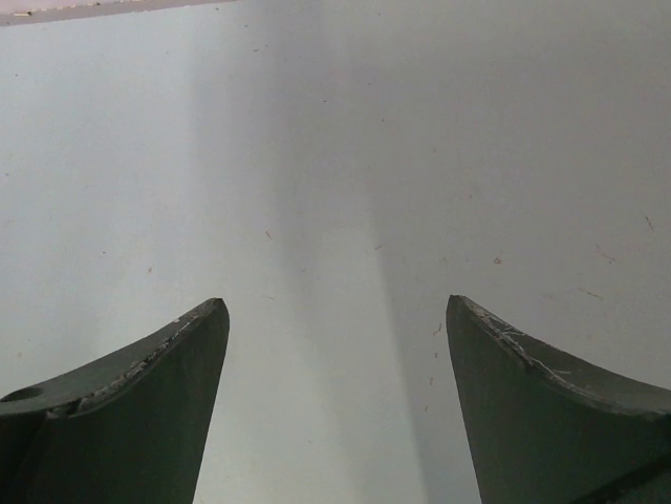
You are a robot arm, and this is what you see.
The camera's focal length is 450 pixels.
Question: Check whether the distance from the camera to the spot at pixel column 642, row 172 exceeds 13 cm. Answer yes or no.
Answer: Yes

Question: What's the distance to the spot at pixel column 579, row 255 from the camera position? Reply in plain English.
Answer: The spot at pixel column 579, row 255 has a depth from the camera of 28.0 cm.

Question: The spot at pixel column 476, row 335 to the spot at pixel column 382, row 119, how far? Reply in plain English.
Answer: The direct distance between the spot at pixel column 476, row 335 and the spot at pixel column 382, row 119 works out to 23.6 cm.

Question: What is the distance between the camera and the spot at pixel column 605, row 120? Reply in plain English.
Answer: The range from the camera to the spot at pixel column 605, row 120 is 31.7 cm.

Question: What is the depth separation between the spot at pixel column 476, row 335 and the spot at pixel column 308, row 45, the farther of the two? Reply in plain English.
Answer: Taking the spot at pixel column 476, row 335 as the reference, the spot at pixel column 308, row 45 is farther away by 23.3 cm.

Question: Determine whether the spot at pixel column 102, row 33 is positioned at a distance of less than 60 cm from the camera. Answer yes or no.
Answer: Yes

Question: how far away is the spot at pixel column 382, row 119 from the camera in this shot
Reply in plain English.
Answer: The camera sees the spot at pixel column 382, row 119 at a depth of 32.2 cm.

